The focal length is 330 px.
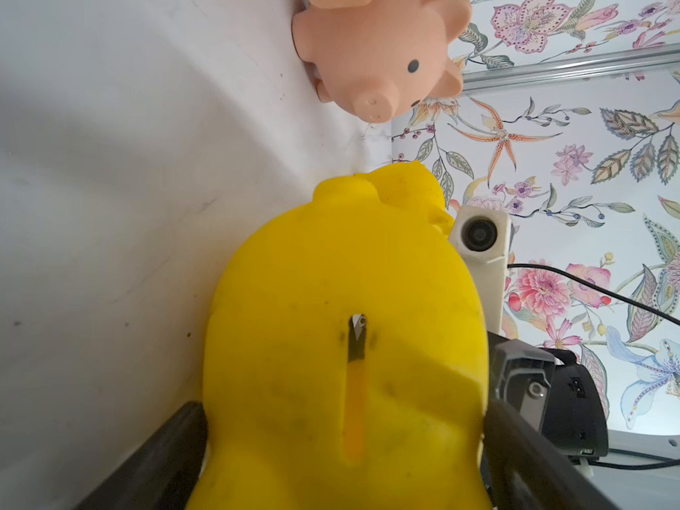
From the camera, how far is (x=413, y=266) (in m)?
0.089

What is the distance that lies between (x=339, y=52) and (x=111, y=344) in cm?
18.6

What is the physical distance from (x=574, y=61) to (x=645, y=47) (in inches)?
5.71

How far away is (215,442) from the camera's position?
82 millimetres

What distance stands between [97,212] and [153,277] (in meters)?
0.025

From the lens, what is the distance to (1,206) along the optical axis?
66 millimetres

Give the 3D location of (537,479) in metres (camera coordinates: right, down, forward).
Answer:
(0.043, 0.046, 0.074)

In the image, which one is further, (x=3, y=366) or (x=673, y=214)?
(x=673, y=214)

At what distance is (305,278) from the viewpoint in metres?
0.088

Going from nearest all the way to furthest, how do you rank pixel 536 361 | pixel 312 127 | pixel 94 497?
pixel 94 497
pixel 536 361
pixel 312 127

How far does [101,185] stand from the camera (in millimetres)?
85

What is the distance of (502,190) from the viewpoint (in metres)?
0.784

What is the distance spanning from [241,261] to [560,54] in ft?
3.066

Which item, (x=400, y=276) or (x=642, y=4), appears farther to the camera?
(x=642, y=4)

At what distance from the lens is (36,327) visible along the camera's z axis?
0.073 m

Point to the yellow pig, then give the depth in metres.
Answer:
[338, 305], 0.085 metres

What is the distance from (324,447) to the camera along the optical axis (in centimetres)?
7.6

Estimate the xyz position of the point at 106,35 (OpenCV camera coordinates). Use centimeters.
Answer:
(-6.1, -5.4, 8.4)
